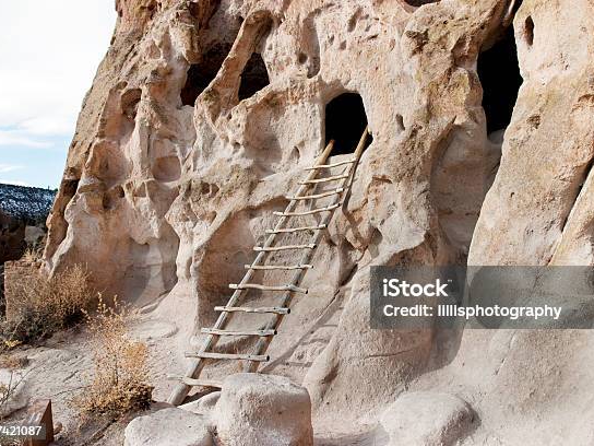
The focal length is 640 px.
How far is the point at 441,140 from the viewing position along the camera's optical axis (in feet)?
14.9

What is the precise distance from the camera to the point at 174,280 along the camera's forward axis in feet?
24.0

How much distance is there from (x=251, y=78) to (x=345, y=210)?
325cm

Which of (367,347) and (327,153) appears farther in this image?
(327,153)

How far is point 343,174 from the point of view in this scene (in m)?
5.33

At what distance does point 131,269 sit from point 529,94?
5.20 meters

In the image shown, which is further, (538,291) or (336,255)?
(336,255)

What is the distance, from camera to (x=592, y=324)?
344 cm

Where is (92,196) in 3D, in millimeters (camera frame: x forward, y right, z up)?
(7516, -2390, 312)

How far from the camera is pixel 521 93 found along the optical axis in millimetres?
4053

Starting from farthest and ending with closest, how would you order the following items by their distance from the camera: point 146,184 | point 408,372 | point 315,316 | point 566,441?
point 146,184, point 315,316, point 408,372, point 566,441

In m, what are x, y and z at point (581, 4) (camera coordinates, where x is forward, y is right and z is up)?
(3.64, 1.64, 1.25)

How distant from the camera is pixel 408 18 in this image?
16.4 feet

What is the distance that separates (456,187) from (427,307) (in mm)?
976

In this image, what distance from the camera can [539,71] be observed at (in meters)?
3.91

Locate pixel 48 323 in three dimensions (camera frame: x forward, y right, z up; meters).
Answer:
(7.03, -2.71, -1.09)

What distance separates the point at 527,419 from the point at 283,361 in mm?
2135

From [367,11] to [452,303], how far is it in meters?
2.67

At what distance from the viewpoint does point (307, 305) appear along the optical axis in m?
5.35

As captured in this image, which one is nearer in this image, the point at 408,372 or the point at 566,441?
the point at 566,441

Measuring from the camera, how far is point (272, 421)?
329cm

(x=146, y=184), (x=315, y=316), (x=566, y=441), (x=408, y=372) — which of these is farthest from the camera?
(x=146, y=184)

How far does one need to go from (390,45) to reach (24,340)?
481cm
